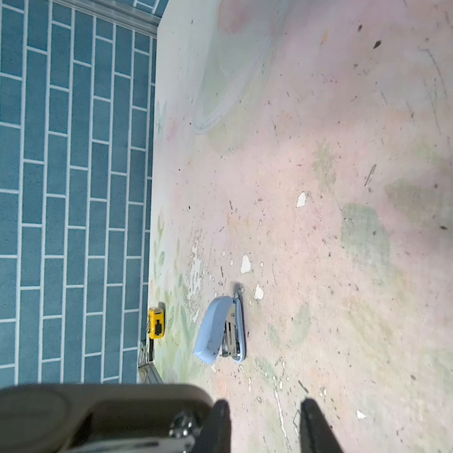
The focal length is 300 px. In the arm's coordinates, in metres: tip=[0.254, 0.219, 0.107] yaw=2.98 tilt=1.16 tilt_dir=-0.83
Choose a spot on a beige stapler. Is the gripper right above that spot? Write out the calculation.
Beige stapler: pixel (75, 421)
Spot straight below the gripper: (434, 372)
Gap right in the picture: about -0.015 m
Gap up in the picture: about 0.003 m
Picture right, in the arm's axes = (cos(yaw), sin(yaw)) = (cos(2.98), sin(2.98)) = (-0.987, 0.161)
Picture up, in the arm's axes = (-sin(yaw), cos(yaw)) = (-0.161, -0.987)
Move = gap right * picture right + gap up * picture up = -0.015 * (-0.987, 0.161) + 0.003 * (-0.161, -0.987) = (0.014, -0.005) m
New position = tip + move = (0.254, 0.219) + (0.014, -0.005) = (0.268, 0.214) m
Distance to move = sqrt(0.014^2 + (-0.005)^2) = 0.015 m
Lined up (within 0.02 m)? 0.015 < 0.02, so yes
